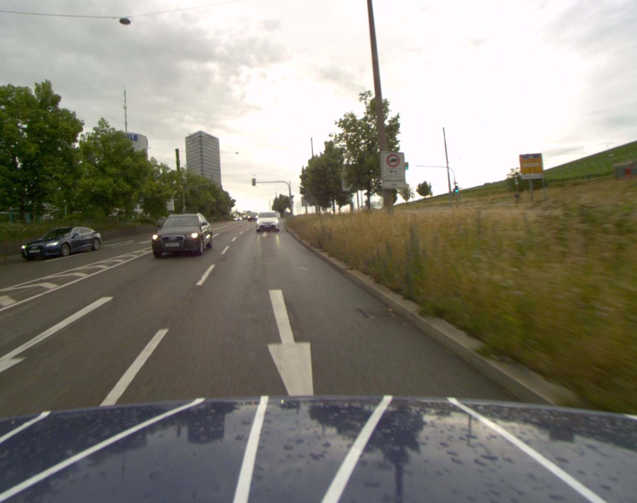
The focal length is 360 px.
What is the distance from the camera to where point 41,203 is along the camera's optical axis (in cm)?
2155

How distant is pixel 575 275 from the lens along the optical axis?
5110mm

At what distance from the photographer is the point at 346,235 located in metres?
13.0

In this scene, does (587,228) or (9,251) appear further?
(9,251)

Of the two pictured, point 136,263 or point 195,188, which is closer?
point 136,263

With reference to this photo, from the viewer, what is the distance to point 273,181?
49066mm

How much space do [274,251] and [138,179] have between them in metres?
20.7

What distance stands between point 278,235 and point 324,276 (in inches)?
572

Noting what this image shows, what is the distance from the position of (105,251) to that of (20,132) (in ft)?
37.2

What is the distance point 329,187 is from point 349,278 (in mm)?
30874

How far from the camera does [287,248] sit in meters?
15.5

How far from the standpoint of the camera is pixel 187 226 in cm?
1543

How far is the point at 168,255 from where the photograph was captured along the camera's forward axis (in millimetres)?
14120

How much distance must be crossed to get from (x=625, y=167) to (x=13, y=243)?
63.2 meters

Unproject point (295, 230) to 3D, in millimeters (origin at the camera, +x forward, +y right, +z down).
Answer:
(24343, -1746, -1429)

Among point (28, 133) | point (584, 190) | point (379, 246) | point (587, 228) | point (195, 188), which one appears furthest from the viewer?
point (195, 188)

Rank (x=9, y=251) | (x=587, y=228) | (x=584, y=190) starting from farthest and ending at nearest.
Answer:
(x=584, y=190) > (x=9, y=251) > (x=587, y=228)

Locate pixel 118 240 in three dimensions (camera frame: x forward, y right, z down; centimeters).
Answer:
(2646, -1567, -80)

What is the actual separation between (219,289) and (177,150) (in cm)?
5036

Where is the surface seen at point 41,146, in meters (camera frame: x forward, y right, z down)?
(18.81, -16.36, -6.10)

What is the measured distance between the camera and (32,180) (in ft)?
60.2

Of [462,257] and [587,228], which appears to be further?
[462,257]

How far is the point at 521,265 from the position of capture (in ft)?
21.8
